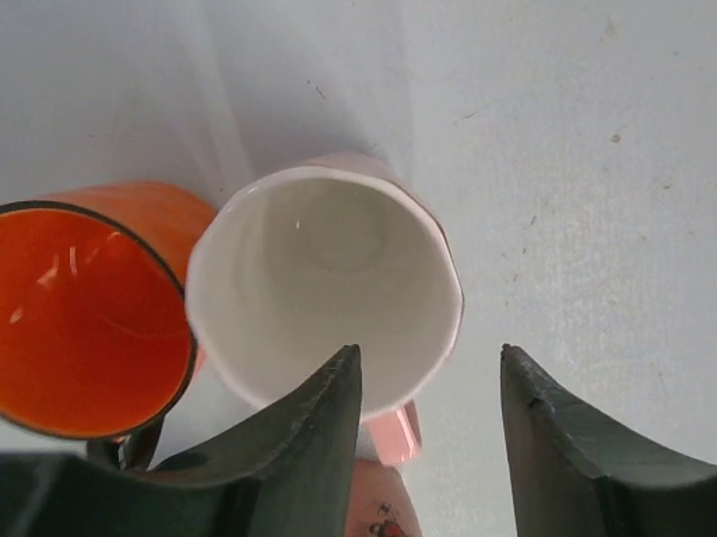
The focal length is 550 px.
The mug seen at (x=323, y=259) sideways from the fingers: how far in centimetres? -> About 5.5 cm to the left, I think.
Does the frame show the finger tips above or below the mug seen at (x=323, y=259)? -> The finger tips appear below the mug seen at (x=323, y=259) in the frame.
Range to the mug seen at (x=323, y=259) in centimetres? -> Roughly 27.2 cm from the viewpoint.
